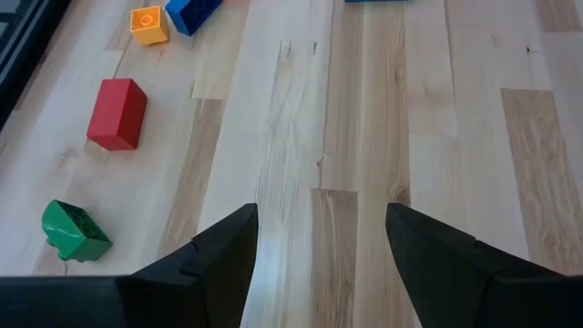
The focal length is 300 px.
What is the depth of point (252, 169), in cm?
26.4
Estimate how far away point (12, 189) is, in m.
0.272
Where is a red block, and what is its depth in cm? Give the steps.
Location: (114, 128)
Opposite edges: (110, 150), (125, 78)
Size in pixels = √((125 − 110)² + (150 − 78)²) = 74 px
Real size ≈ 6.8 cm
Distance = focal length × real size / size in pixels = 300 × 6.8 / 74 = 27.6 cm
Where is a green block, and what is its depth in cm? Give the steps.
Location: (82, 242)
Opposite edges: (48, 205), (93, 260)
Size in pixels = √((93 − 48)² + (260 − 205)²) = 71 px
Real size ≈ 5.5 cm
Distance = focal length × real size / size in pixels = 300 × 5.5 / 71 = 23.2 cm
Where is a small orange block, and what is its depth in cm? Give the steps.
Location: (148, 25)
Opposite edges: (131, 28), (167, 22)
Size in pixels = √((167 − 131)² + (28 − 22)²) = 36 px
Real size ≈ 3.7 cm
Distance = focal length × real size / size in pixels = 300 × 3.7 / 36 = 30.8 cm
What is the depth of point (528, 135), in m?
0.259
